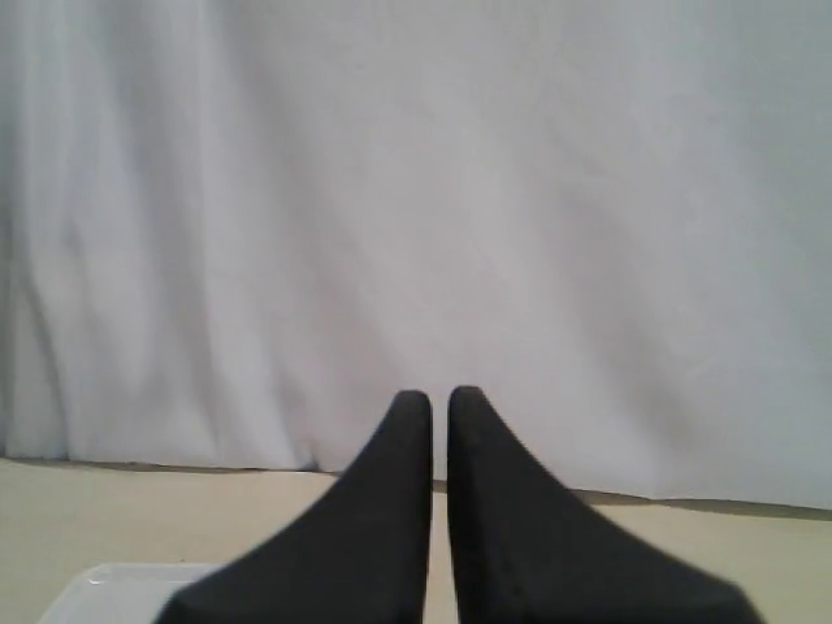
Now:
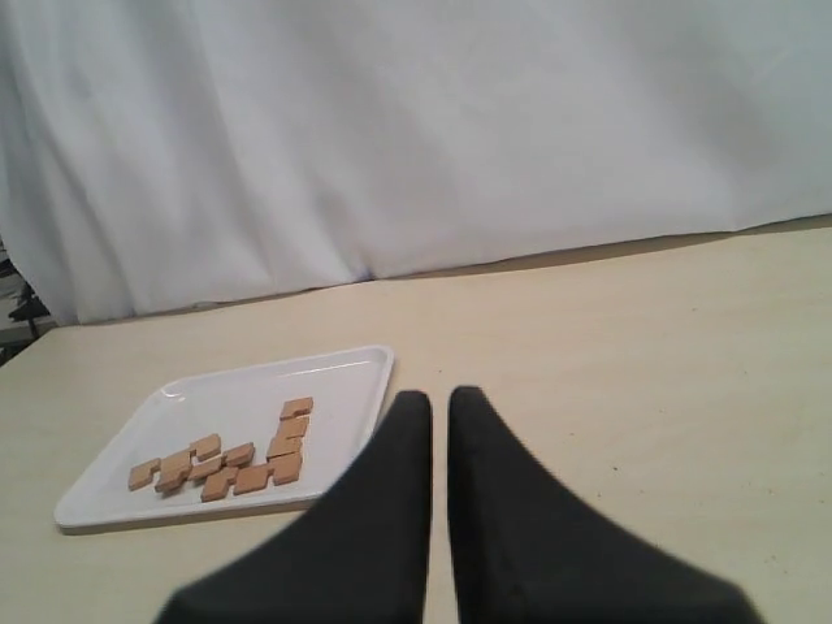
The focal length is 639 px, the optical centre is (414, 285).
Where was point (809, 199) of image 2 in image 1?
[720, 485]
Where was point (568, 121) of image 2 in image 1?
[522, 374]
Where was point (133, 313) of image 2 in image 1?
[65, 458]
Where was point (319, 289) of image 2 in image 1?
[261, 470]
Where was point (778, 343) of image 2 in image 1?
out of view
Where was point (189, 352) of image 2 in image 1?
[117, 524]
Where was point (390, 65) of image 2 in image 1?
[372, 292]
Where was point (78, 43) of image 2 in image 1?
[84, 208]
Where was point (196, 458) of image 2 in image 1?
out of view
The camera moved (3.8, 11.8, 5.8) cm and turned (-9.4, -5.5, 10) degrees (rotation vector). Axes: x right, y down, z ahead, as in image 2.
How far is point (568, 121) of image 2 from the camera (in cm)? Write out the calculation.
Match in image 1: (522, 374)
Lens distortion: small
Without the rotation = (522, 374) rotated by (9.4, 5.5, -10) degrees = (590, 244)
Disparity in y = 244 - 121 = 123 px
Pixels from centre = 244 - 285 = -41 px
Depth = (focal length * move down - pixels from centre * move ahead) / disparity = (639 * 11.8 - (-41) * 5.8) / 123 = (7540.2 - (-237.8)) / 123 = 7778 / 123 = 63.2 cm
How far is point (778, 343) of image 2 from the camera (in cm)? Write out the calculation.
Match in image 1: out of view, so can't triangulate
Estimated depth ≈ 48.0 cm
